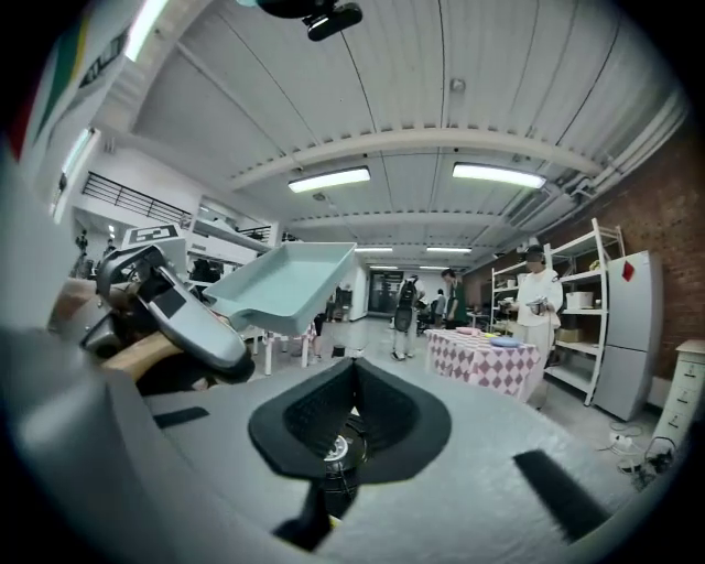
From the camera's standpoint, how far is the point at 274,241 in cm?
395.6

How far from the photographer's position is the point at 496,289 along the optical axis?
3.315m

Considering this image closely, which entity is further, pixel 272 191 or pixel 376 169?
pixel 272 191

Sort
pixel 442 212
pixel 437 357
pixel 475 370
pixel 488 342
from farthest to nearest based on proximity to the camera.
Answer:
pixel 442 212, pixel 437 357, pixel 488 342, pixel 475 370

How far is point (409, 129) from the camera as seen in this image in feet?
4.809

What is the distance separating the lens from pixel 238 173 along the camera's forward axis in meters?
2.373

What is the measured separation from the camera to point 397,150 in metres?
1.857

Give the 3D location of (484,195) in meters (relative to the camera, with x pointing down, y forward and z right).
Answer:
(-1.495, 2.333, 2.342)

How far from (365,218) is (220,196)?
10.968 feet

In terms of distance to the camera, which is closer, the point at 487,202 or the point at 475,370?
the point at 475,370

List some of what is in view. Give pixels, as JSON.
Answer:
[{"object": "pan", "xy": [285, 281]}, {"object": "person", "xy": [540, 296]}]

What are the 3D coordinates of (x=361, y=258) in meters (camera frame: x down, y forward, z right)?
(-0.709, 5.712, 0.285)

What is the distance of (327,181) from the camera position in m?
2.108

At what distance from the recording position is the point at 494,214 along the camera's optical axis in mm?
2778

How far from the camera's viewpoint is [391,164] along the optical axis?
2143mm

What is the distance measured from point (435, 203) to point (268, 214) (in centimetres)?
392.8

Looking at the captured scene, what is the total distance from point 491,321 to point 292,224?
5.881 m

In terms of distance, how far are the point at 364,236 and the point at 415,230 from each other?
1.566m
